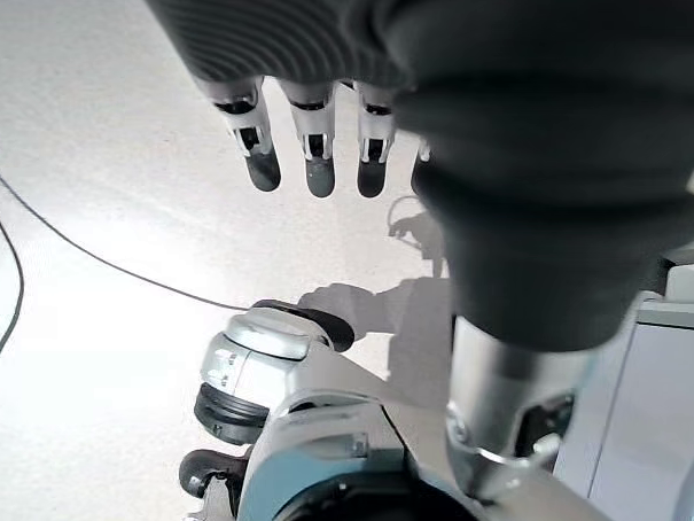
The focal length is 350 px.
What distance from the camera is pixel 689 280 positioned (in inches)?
22.85

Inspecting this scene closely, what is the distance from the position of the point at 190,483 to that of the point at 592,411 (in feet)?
2.206

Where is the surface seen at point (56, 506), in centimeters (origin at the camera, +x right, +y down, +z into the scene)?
(-44.5, 37.7, 50.8)

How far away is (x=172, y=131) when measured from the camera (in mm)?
625

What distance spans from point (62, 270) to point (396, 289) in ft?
1.878

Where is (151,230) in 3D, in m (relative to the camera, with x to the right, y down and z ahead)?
(-0.330, -0.050, 0.599)

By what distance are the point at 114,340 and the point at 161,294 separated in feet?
0.330

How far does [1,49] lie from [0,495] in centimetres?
69.7

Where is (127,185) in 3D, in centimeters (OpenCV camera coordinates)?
(-36.7, -12.4, 60.1)

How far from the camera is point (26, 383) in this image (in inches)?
20.54

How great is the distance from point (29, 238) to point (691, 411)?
99.6cm

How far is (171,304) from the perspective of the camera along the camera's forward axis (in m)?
0.589

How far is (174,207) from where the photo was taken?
0.612 m

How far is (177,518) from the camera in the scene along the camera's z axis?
545 millimetres

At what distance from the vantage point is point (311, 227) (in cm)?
67.4

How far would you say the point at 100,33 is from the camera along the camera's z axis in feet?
2.044

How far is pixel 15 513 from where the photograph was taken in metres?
0.494

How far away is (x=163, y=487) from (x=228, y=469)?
0.115 metres
